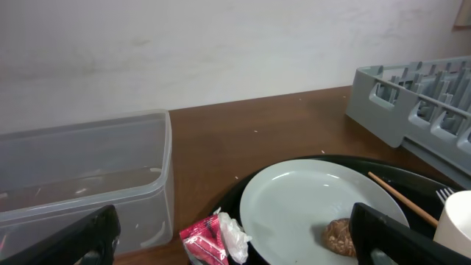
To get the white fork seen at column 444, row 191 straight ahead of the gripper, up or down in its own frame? down
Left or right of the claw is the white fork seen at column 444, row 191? right
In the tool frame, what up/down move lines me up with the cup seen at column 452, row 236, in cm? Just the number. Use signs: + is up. -8.3
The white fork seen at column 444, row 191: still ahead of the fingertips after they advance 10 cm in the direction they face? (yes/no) yes
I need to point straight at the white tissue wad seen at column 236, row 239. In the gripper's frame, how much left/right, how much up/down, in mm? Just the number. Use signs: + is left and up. -1, -126
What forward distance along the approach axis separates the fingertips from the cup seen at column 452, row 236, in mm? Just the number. 60
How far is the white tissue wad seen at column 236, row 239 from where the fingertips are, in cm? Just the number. 15.7
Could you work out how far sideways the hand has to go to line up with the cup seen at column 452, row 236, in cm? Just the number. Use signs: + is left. -17.0
